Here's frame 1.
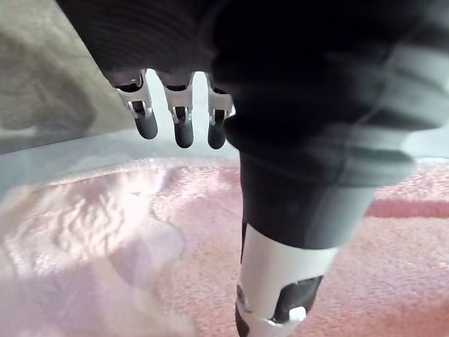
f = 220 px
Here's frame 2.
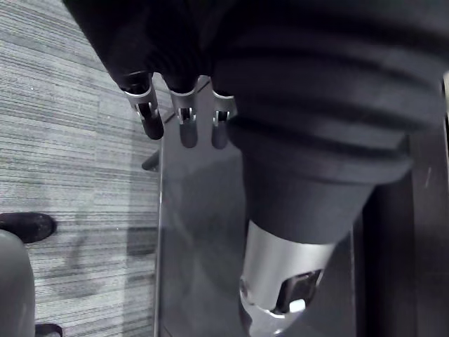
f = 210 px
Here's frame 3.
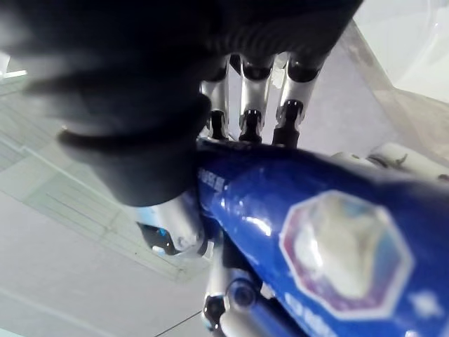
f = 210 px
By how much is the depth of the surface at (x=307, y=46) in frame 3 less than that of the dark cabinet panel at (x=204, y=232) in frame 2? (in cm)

21.5 centimeters

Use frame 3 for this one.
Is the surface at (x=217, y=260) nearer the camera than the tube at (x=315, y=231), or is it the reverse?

the tube at (x=315, y=231)

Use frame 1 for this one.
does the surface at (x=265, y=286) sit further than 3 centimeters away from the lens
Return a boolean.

true

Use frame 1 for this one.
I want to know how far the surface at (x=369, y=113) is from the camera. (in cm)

approximately 4.7 centimeters

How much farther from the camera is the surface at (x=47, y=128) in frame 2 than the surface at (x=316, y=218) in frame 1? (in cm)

41.1 centimeters

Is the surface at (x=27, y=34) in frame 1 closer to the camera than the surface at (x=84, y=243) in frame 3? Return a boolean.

true

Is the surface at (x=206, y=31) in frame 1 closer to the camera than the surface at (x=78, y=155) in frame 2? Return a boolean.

true

